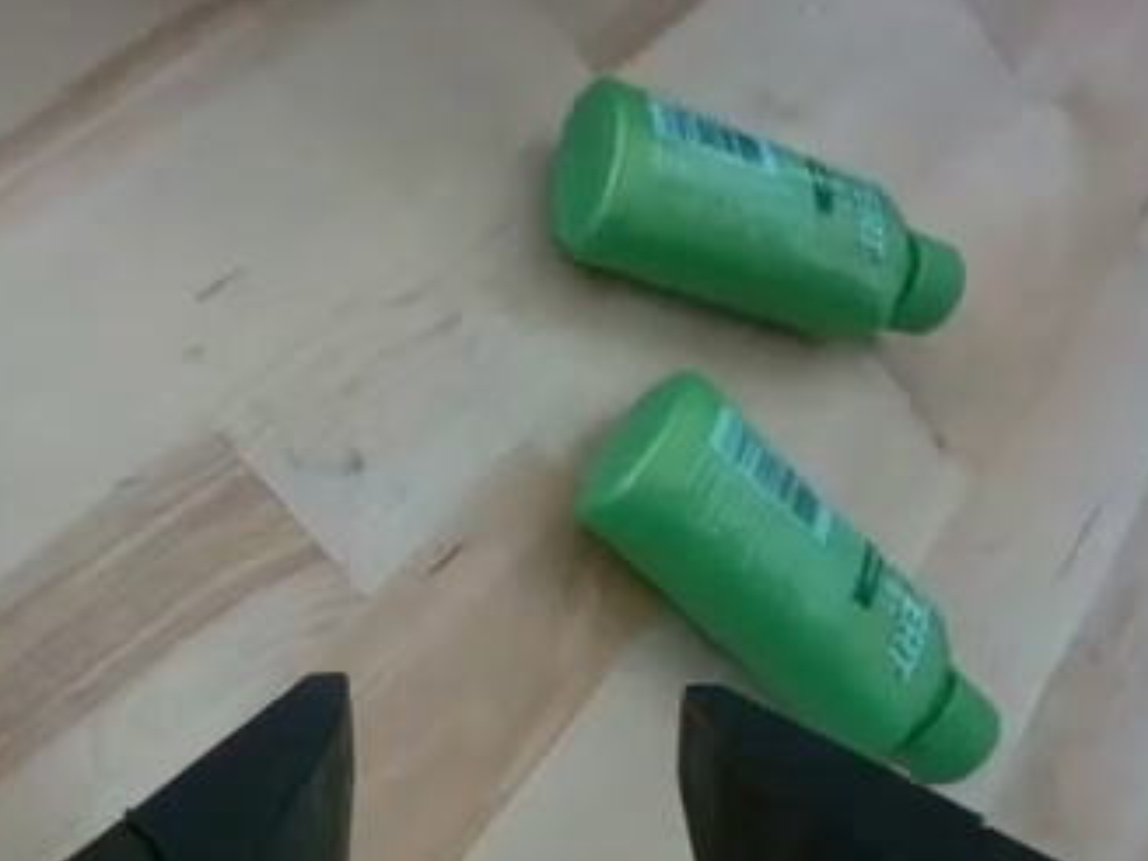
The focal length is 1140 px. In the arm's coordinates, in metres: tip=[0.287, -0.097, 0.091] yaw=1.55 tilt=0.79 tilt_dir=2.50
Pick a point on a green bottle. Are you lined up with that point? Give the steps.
Green bottle: pixel (705, 215)
Going straight down, the gripper lands at: (206, 773)
Gap right in the image ≈ 0.086 m
Gap up in the image ≈ 0.108 m
Image right, in the arm's axes = (cos(yaw), sin(yaw)) = (cos(1.55), sin(1.55)) = (0.021, 1.000)
Image up, in the arm's axes = (-sin(yaw), cos(yaw)) = (-1.000, 0.021)
Move = gap right · image right + gap up · image up = 0.086 · (0.021, 1.000) + 0.108 · (-1.000, 0.021) = (-0.106, 0.088) m
New position = tip + move = (0.287, -0.097) + (-0.106, 0.088) = (0.181, -0.009) m
Distance to move = √((-0.106)² + 0.088²) = 0.138 m
Lined up (within 0.02 m)? 0.138 ≥ 0.02, so no
